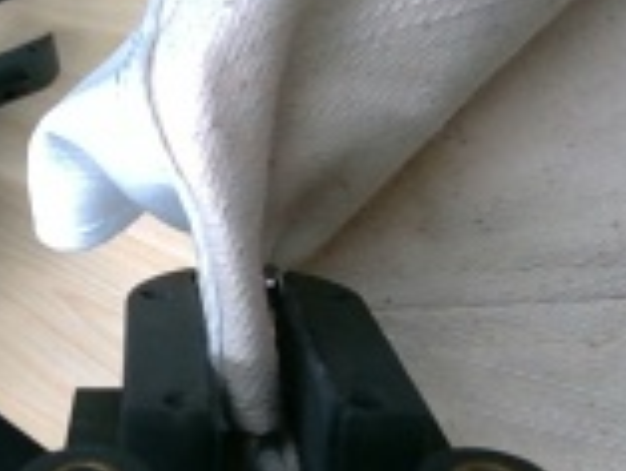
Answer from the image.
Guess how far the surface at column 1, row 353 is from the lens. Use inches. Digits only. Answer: 15.8
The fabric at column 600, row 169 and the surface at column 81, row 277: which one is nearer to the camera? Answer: fabric at column 600, row 169
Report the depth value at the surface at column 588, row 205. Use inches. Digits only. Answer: 6.7
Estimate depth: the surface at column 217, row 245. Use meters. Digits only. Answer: 0.095
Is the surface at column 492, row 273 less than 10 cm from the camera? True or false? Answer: False
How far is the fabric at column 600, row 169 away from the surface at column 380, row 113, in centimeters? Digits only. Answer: 6.2
